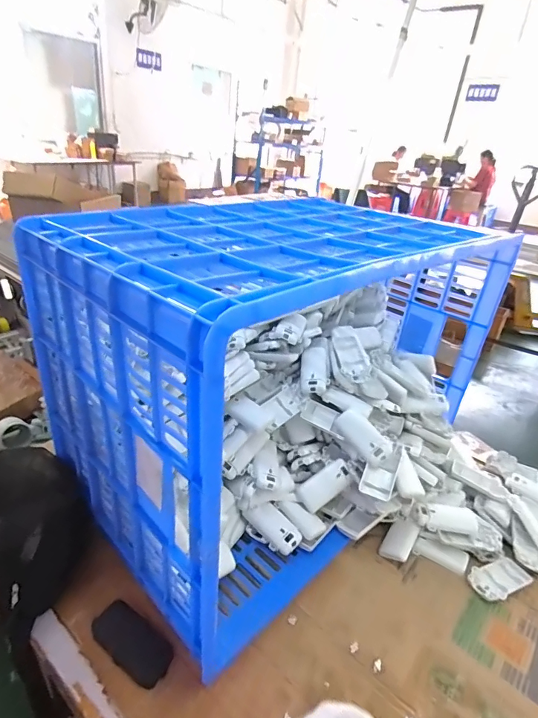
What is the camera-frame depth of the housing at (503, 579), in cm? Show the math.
Edges: (475, 592), (518, 565)
Real span parallel to the image plane ≈ 7.8 cm
Span in the image = √((518 - 475)² + (592 - 565)²) = 51 px
Focal length ≈ 420 px
Distance = focal length × real span / span in the image = 420 × 7.8 / 51 = 64.2 cm
